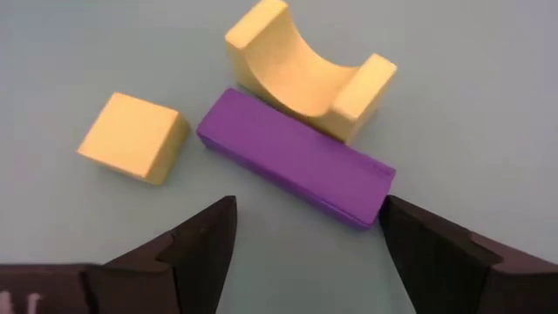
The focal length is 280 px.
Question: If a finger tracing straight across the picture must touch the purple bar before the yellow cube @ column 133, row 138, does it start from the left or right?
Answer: right

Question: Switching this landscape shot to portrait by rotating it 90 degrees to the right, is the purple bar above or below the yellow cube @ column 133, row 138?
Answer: below

